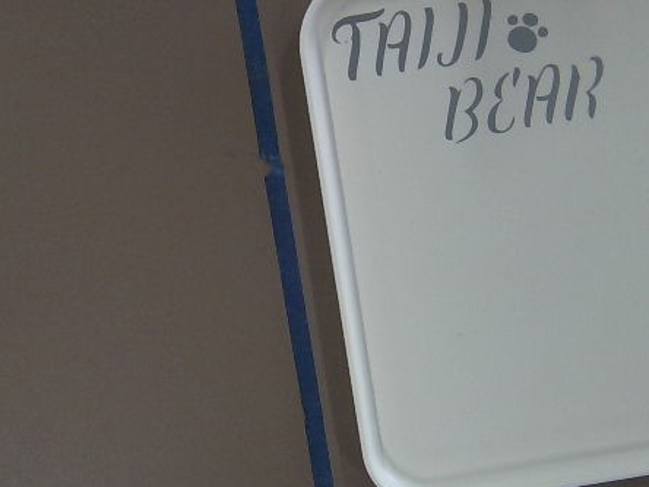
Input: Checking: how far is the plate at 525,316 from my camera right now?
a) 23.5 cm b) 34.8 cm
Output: b) 34.8 cm
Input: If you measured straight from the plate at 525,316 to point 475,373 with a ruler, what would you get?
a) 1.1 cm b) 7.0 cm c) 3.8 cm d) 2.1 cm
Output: c) 3.8 cm
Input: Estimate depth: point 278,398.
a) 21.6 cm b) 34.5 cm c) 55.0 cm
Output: b) 34.5 cm
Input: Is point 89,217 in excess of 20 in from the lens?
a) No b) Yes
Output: a) No
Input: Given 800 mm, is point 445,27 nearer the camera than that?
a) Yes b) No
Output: a) Yes
